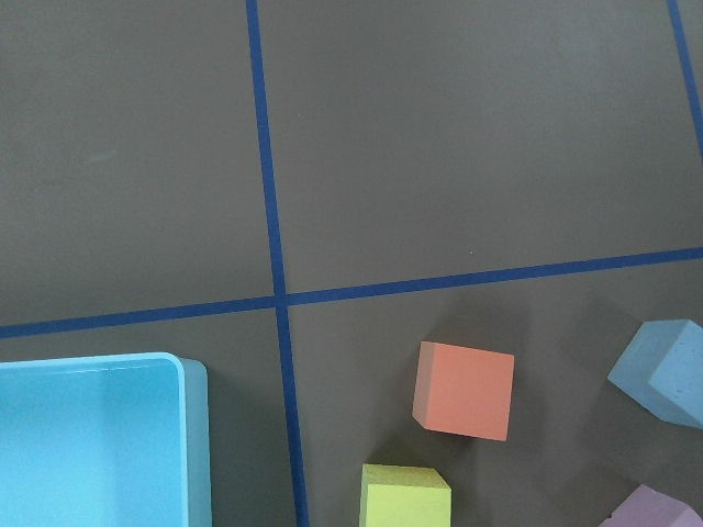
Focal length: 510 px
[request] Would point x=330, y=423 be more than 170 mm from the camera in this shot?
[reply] yes
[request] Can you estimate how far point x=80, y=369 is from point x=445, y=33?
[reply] 431 mm
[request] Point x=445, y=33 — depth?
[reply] 471 mm
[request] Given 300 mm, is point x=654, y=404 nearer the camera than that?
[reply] no
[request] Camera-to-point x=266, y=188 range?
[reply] 446 mm
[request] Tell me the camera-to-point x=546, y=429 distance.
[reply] 431 mm
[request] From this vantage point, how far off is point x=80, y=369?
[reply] 412 mm
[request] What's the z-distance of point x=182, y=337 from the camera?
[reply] 427 mm
